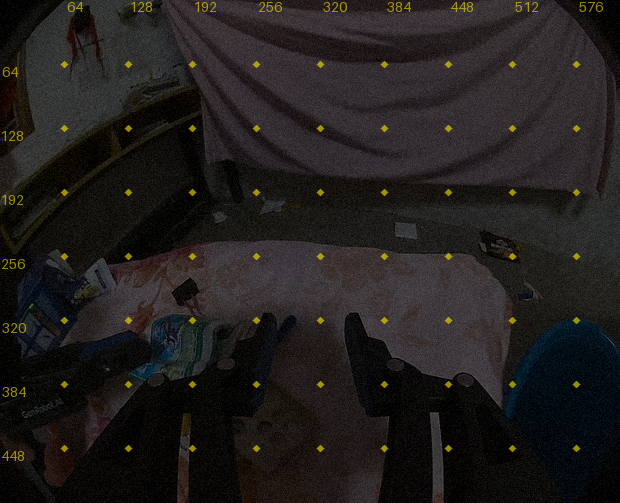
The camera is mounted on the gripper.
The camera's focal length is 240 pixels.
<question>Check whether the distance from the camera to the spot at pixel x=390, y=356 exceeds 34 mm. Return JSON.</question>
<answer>{"answer": true}</answer>
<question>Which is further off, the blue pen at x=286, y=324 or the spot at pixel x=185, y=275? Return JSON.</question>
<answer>{"answer": "spot at pixel x=185, y=275"}</answer>
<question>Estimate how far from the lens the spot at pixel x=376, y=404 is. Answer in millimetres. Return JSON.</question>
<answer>{"answer_mm": 62}</answer>
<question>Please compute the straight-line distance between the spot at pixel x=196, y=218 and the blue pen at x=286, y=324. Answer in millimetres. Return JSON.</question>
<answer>{"answer_mm": 1268}</answer>
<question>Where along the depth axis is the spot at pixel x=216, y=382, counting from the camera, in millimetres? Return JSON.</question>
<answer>{"answer_mm": 65}</answer>
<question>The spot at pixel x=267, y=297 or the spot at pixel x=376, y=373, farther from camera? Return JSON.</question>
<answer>{"answer": "spot at pixel x=267, y=297"}</answer>
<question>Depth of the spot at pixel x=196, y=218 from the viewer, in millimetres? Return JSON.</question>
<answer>{"answer_mm": 1239}</answer>
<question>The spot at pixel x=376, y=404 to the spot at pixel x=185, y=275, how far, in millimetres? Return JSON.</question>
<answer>{"answer_mm": 211}</answer>
